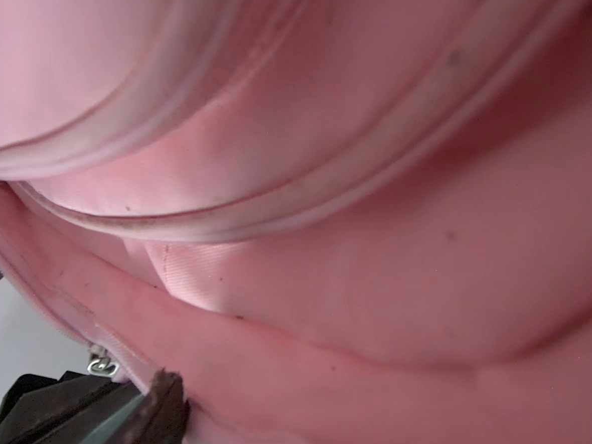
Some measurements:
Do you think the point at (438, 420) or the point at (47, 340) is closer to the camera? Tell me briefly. The point at (438, 420), I think.
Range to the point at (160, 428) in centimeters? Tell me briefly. Looks like 8.0 centimetres.
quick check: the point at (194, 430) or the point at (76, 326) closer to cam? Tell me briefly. The point at (194, 430), by the look of it.
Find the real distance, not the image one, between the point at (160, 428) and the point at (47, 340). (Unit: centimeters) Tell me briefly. About 62.1 centimetres.
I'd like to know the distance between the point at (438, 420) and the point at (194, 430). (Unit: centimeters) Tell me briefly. Just about 6.4 centimetres.
